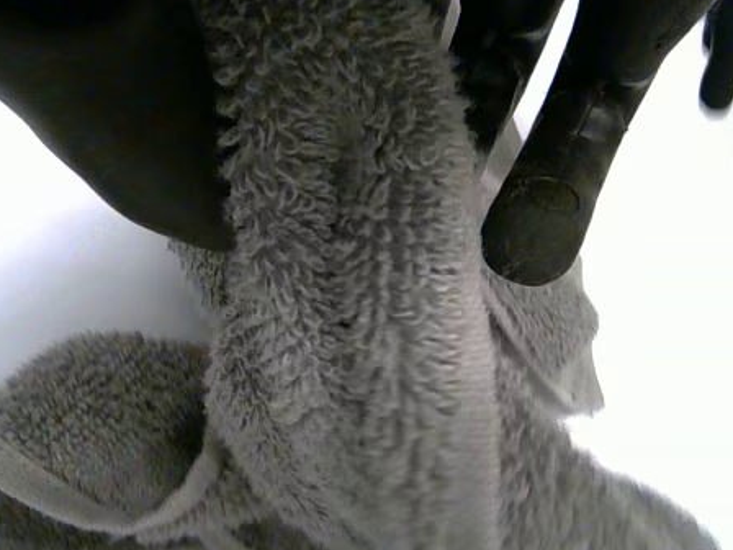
Tell me the distance from the viewpoint to point [696, 313]. No need to be exact.
Answer:
~49 cm
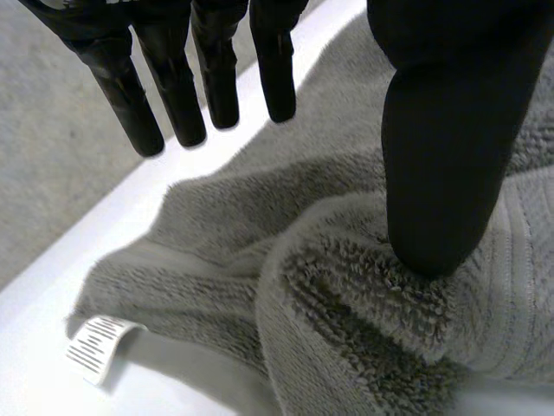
Tell me the distance from the viewpoint to point [304, 35]. No need to be exact.
Answer:
~58 cm
